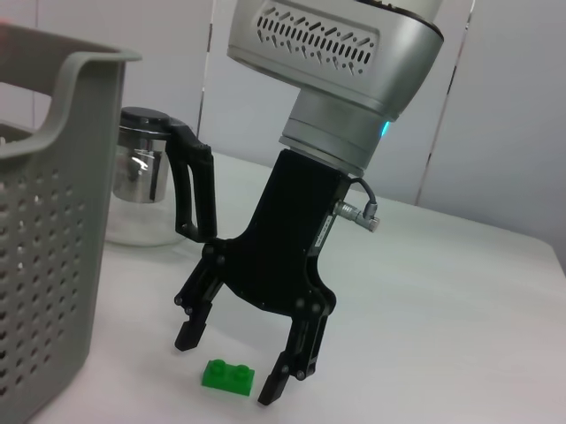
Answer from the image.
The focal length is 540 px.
nearest to cam (the small green block at (228, 375)|the black handle at (204, 190)):
small green block
the small green block at (228, 375) len (inches):
1.2
the small green block at (228, 375) width across (inches):
0.7
